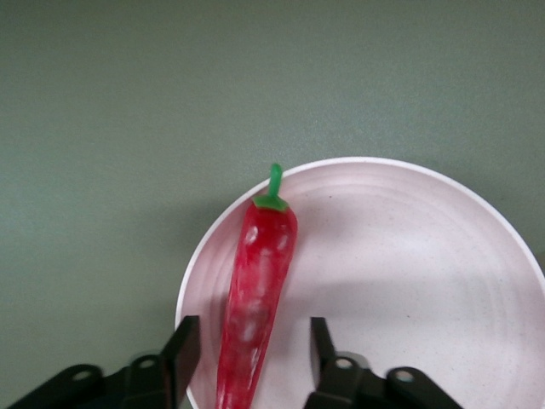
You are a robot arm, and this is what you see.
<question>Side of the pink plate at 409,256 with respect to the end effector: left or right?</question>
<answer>Right.</answer>
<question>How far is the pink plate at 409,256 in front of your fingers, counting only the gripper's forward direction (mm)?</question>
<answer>24 mm.</answer>
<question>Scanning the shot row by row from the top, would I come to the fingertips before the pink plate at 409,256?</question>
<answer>No.</answer>
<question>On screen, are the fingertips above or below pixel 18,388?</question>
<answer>Above.</answer>
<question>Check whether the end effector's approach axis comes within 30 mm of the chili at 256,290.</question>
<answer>Yes.</answer>
